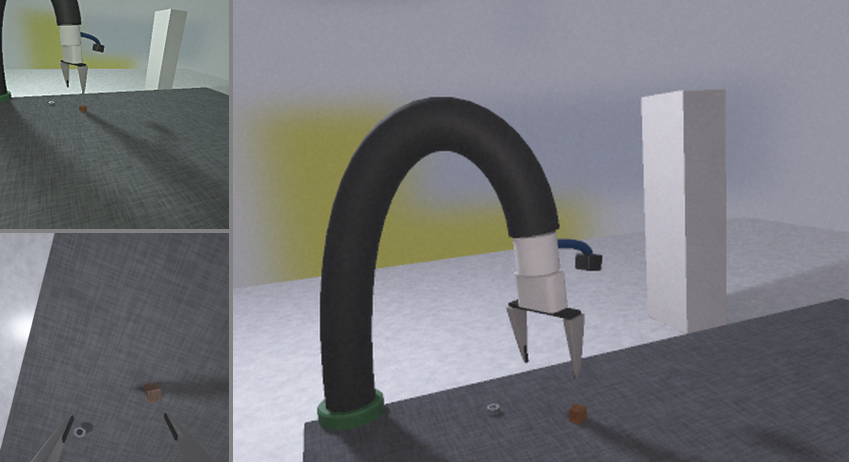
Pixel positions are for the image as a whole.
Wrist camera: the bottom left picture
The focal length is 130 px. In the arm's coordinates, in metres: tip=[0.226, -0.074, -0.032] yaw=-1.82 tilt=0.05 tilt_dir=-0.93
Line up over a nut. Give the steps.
Nut: pixel (80, 432)
Where the gripper would land: (116, 388)
Offset right in the picture ≈ -0.056 m
Offset up in the picture ≈ -0.066 m
Picture right, in the arm's axes = (cos(yaw), sin(yaw)) = (cos(-1.82), sin(-1.82)) = (-0.247, -0.969)
Picture up, in the arm's axes = (-sin(yaw), cos(yaw)) = (0.969, -0.247)
Move = offset right * picture right + offset up * picture up = -0.056 * (-0.247, -0.969) + (-0.066) * (0.969, -0.247) = (-0.050, 0.071) m
New position = tip + move = (0.226, -0.074) + (-0.050, 0.071) = (0.176, -0.003) m
Length of the move = sqrt((-0.050)^2 + 0.071^2) = 0.087 m
Already lined up (within 0.02 m)? 0.087 >= 0.02, so no
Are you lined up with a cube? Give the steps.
Cube: pixel (152, 392)
Where the gripper would land: (116, 388)
Offset right in the picture ≈ 0.047 m
Offset up in the picture ≈ 0.002 m
Picture right, in the arm's axes = (cos(yaw), sin(yaw)) = (cos(-1.82), sin(-1.82)) = (-0.247, -0.969)
Picture up, in the arm's axes = (-sin(yaw), cos(yaw)) = (0.969, -0.247)
Move = offset right * picture right + offset up * picture up = 0.047 * (-0.247, -0.969) + 0.002 * (0.969, -0.247) = (-0.010, -0.046) m
New position = tip + move = (0.226, -0.074) + (-0.010, -0.046) = (0.216, -0.120) m
Length of the move = sqrt((-0.010)^2 + (-0.046)^2) = 0.047 m
Lined up (within 0.02 m)? 0.047 >= 0.02, so no
